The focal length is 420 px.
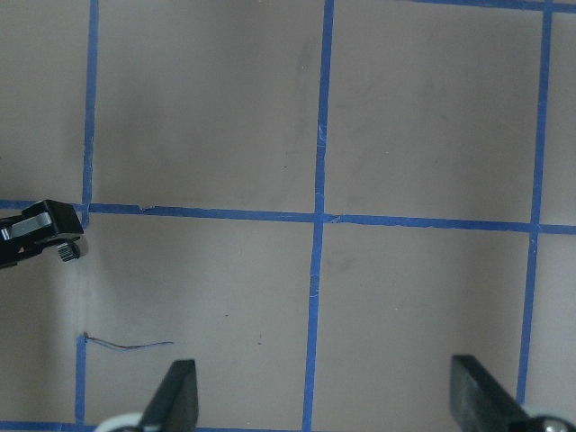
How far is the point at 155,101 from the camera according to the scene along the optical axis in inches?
17.20

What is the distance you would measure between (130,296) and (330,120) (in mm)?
286

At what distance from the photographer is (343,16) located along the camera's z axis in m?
0.440

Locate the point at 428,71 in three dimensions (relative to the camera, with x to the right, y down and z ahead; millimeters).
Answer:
(145, -152, 446)

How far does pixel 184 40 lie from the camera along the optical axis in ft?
1.427

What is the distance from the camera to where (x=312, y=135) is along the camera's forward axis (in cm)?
44.5

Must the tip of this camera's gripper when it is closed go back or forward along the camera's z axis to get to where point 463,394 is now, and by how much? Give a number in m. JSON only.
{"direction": "back", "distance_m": 0.025}

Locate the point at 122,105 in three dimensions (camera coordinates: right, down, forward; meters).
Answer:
(-0.179, -0.113, 0.436)

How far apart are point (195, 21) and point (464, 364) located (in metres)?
0.421

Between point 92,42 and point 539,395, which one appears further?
point 539,395

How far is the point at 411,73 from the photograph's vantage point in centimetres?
44.5

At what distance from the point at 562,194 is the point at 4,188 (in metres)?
0.600

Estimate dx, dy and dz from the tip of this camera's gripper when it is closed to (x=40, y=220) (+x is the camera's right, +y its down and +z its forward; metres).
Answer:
(-0.204, -0.055, 0.158)

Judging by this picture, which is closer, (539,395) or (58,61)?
(58,61)

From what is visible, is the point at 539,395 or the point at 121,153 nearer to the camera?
the point at 121,153

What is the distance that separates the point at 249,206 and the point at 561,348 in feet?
1.258

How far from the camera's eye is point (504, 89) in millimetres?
449

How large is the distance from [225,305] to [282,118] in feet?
0.690

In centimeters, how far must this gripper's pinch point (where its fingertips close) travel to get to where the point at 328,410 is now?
34.0

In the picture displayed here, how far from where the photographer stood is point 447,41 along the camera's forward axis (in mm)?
445

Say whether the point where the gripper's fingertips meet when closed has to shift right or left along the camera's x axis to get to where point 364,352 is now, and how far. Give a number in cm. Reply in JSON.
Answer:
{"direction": "right", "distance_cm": 6.7}

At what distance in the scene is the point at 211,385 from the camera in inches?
17.83

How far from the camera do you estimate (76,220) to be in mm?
358

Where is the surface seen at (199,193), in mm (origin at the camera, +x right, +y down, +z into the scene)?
(-100, -21, 443)

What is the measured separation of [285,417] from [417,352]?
0.162 meters
